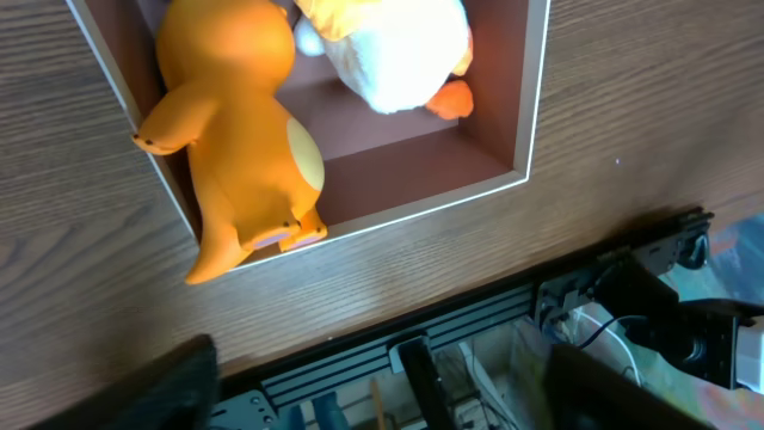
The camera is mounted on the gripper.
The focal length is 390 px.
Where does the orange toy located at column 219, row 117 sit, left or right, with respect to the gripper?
That's left.
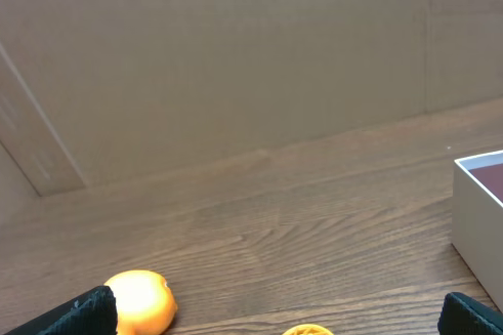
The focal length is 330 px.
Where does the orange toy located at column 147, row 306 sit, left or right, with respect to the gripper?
That's left.
